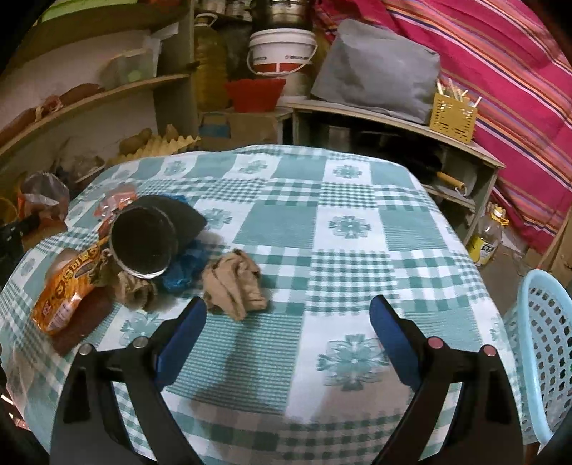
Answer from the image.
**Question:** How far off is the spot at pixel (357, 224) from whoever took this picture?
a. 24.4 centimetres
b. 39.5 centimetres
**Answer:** a.

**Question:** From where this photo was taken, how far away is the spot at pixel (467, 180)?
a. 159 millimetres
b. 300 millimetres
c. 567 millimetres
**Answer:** c.

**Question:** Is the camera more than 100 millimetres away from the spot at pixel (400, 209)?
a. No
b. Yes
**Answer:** b.

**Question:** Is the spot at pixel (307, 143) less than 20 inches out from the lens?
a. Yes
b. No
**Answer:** b.

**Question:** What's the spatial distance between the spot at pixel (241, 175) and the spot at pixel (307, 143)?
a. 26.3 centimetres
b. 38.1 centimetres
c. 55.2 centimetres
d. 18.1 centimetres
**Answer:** c.

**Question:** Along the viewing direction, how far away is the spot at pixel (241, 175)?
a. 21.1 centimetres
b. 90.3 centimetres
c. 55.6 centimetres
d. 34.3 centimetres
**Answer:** d.

